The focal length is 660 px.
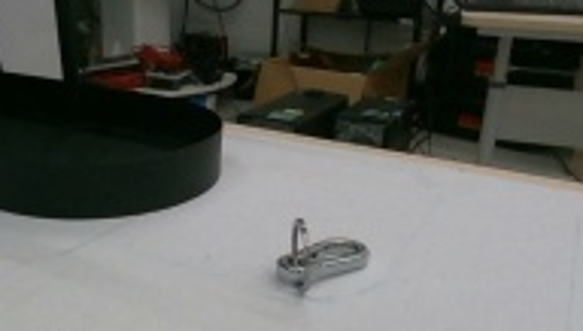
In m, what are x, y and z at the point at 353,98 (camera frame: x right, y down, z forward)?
(0.218, -0.238, 2.472)

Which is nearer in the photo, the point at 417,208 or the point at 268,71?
the point at 417,208

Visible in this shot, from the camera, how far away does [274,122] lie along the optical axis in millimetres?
1662

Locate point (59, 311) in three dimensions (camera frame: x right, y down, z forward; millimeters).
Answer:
(-88, 55, 240)

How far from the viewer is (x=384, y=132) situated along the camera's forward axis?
1754 millimetres

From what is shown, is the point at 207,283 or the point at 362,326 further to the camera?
the point at 207,283

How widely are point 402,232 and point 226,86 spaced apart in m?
2.889

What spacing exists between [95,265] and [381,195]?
0.558 ft

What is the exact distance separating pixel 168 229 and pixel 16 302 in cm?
9.1

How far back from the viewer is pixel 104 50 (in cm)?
326.3

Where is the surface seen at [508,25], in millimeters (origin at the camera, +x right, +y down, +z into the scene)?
(412, -265, 1348)

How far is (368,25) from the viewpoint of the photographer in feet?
10.301

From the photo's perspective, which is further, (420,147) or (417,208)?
(420,147)

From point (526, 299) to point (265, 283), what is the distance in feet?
0.347

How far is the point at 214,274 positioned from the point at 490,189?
0.194 m

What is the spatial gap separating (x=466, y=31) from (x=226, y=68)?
1178 mm

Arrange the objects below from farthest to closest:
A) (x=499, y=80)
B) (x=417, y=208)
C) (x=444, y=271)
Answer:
(x=499, y=80), (x=417, y=208), (x=444, y=271)

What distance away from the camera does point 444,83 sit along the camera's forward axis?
283.4 centimetres

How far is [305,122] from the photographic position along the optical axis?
5.514 feet

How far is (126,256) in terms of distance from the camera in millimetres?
288

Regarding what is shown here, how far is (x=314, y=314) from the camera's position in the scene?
0.253 m

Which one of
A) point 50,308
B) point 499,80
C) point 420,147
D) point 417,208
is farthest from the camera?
point 420,147

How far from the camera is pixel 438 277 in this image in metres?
0.289
